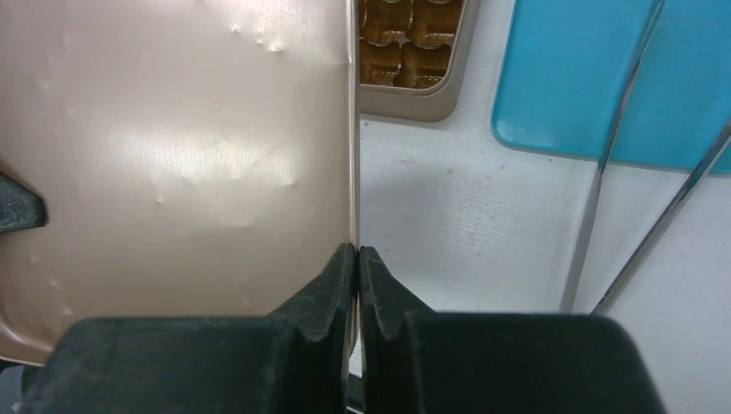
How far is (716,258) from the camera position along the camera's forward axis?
26.1 centimetres

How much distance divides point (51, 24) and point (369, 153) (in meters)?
0.244

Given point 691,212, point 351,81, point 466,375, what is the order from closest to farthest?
point 466,375 < point 351,81 < point 691,212

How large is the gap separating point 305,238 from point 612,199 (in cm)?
25.1

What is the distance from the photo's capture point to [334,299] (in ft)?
0.290

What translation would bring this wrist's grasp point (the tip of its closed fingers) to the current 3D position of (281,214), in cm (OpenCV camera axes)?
(-3.2, -1.5, 1.3)

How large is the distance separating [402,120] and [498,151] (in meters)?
0.091

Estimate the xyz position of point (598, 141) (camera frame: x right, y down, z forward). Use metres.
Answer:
(0.188, -0.051, 0.295)

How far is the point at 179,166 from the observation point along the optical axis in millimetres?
162

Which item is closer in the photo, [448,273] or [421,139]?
[448,273]

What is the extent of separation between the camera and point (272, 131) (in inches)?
6.20

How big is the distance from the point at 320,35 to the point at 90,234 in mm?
137

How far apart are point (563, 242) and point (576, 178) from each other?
52 mm

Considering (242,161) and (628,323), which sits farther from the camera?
(628,323)

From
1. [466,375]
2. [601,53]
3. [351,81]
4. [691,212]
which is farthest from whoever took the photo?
[601,53]

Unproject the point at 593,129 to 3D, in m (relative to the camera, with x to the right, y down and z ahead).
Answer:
(0.186, -0.062, 0.298)

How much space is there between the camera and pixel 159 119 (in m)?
0.159

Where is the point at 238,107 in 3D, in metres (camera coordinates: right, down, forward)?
(-0.052, -0.042, 0.157)

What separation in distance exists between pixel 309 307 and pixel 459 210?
0.256m

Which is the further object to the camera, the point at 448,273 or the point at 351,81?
the point at 448,273

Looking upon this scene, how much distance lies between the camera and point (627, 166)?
28.7cm

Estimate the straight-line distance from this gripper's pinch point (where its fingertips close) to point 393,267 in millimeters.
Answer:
186

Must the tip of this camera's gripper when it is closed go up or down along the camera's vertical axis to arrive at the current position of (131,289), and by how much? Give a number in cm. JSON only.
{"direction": "down", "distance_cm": 2.1}

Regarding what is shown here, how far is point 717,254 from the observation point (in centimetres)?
26.1

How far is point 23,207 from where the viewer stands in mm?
163

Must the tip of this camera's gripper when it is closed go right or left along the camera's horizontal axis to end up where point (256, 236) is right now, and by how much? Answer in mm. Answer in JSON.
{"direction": "left", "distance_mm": 44}

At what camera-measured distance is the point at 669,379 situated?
0.257m
